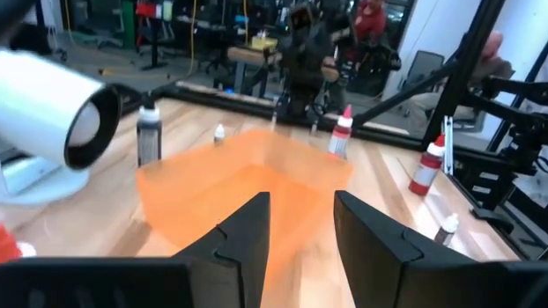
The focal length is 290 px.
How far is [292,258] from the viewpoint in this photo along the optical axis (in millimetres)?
335

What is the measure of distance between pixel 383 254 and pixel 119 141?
54.4 cm

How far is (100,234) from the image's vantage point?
315 mm

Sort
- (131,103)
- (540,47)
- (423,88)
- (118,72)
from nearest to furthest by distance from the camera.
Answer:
(131,103) < (423,88) < (540,47) < (118,72)

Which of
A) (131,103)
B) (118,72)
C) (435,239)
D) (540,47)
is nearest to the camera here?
(435,239)

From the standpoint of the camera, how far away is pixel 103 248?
0.981 ft

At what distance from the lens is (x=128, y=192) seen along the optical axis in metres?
0.391

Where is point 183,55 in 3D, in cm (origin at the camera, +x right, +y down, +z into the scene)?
(-138.7, -152.4, 440.6)

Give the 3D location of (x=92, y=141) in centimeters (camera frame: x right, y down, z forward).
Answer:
(-22.5, -1.6, 35.6)

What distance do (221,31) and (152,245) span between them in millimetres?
4281

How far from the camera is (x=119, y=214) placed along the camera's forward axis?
34.9 cm

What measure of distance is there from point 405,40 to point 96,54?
4.530 meters

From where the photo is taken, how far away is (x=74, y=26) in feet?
13.707

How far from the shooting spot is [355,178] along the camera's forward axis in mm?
554

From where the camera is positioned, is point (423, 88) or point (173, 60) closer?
point (423, 88)

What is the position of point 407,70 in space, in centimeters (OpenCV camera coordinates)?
(193.6, -120.7, 409.1)

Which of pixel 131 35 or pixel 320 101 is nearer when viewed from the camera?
pixel 320 101

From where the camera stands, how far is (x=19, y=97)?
0.948ft

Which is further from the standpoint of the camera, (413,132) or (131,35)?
(131,35)

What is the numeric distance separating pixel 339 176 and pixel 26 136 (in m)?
0.388

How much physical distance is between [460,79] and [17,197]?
857 millimetres

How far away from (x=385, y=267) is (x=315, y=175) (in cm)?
40.8

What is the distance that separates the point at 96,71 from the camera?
3.517m
